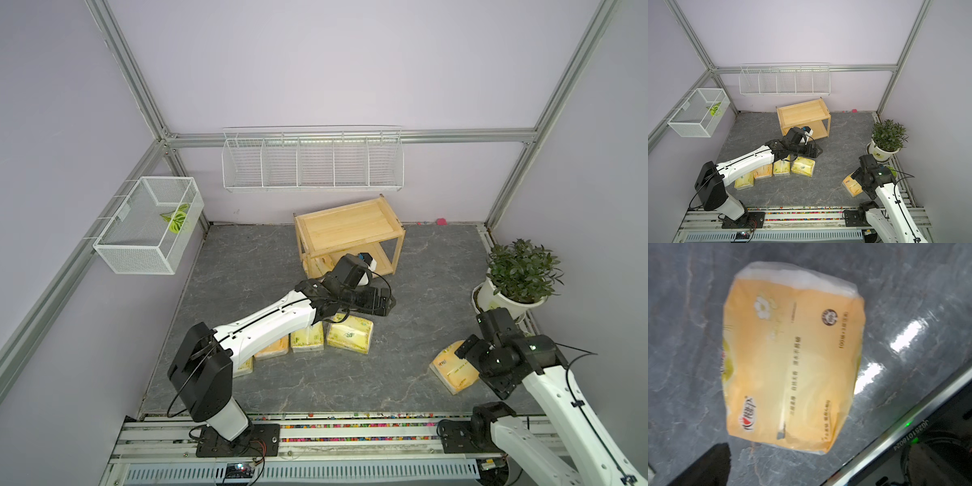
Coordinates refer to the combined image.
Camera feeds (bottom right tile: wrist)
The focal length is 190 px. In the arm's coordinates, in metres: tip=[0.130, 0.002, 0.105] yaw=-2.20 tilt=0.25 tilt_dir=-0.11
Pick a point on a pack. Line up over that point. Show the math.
Pack: pixel (794, 358)
Spot straight below the gripper: (832, 398)
Gap right in the picture ≈ -0.029 m
Gap up in the picture ≈ 0.030 m
Picture right, in the arm's axes = (cos(yaw), sin(yaw)) = (cos(-2.20), sin(-2.20)) = (-0.589, -0.808)
Picture up, in the arm's axes = (-sin(yaw), cos(yaw)) = (0.808, -0.589)
Move = gap right · picture right + gap up · picture up = -0.029 · (-0.589, -0.808) + 0.030 · (0.808, -0.589) = (0.041, 0.006) m
New position = tip + move = (0.130, 0.002) + (0.041, 0.006) = (0.171, 0.008) m
Length of the move = √(0.041² + 0.006²) = 0.041 m
Lined up already (within 0.02 m)? 0.041 ≥ 0.02, so no
